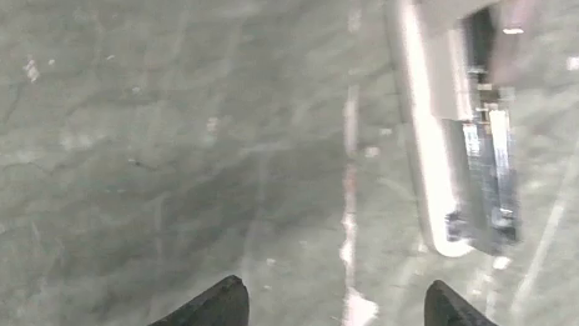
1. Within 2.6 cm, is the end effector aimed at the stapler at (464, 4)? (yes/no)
no
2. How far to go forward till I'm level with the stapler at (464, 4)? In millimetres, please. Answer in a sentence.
Measured along the approach axis, the fingertips are short of the stapler at (464, 4) by 62 mm.
